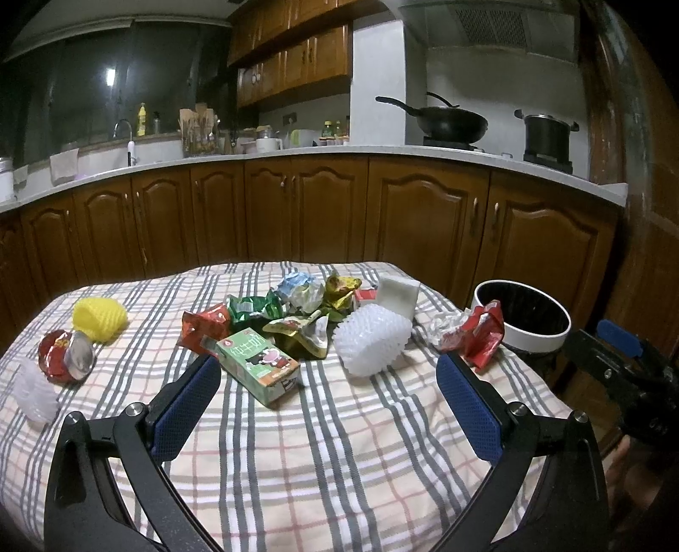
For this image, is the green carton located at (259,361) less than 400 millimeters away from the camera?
Yes
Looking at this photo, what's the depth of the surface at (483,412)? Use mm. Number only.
65
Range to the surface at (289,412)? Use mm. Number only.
226
